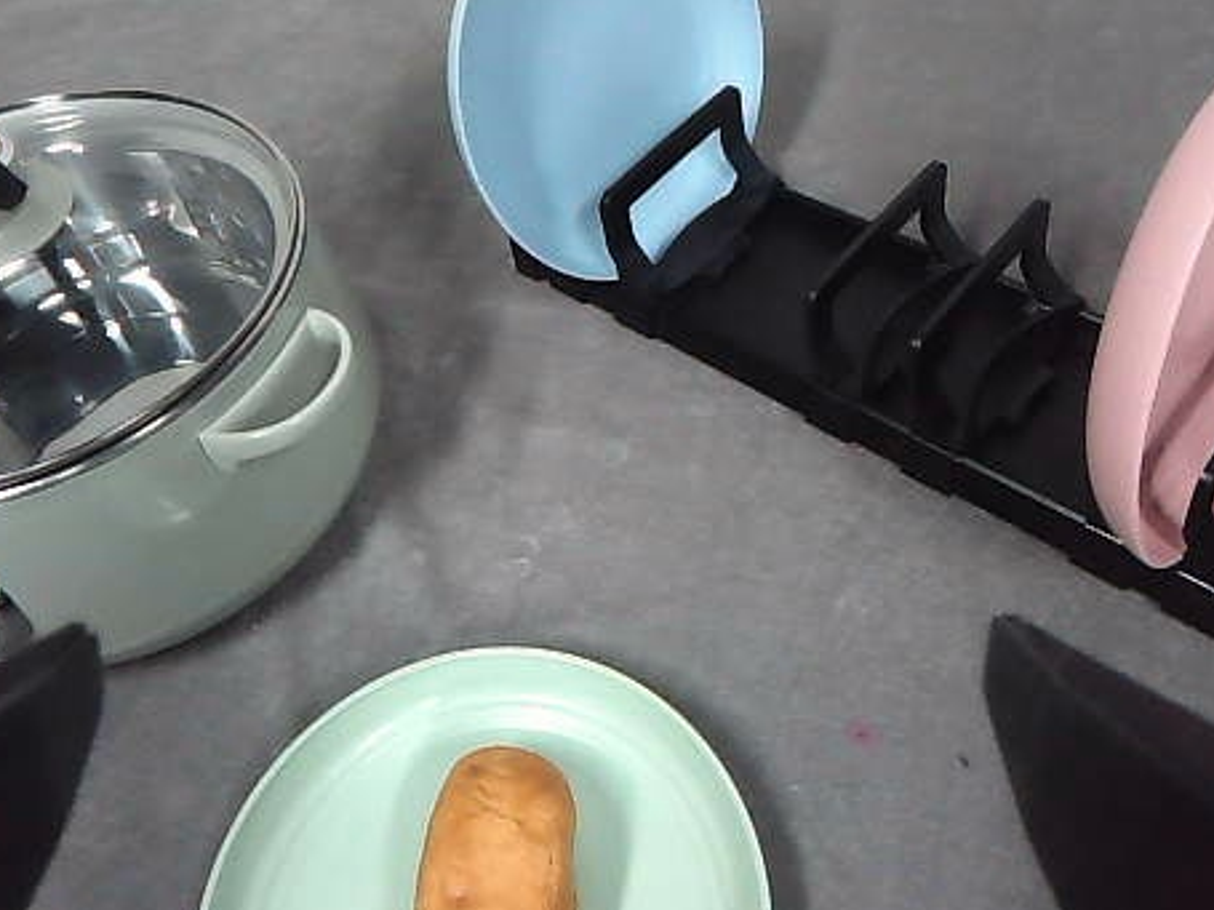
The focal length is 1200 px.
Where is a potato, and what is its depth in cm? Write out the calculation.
Location: (489, 879)
Opposite edges: (420, 879), (572, 879)
Size in pixels = 572 − 420 = 152 px
Actual size ≈ 5.0 cm
Distance from the camera = focal length × actual size / size in pixels = 1200 × 5.0 / 152 = 39.5 cm
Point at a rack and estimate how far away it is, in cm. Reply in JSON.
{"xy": [921, 361], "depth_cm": 49.7}
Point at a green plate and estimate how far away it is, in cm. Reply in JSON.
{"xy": [695, 788], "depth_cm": 44.2}
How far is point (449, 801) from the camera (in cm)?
41.7
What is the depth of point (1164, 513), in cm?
45.4
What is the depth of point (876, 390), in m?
0.545
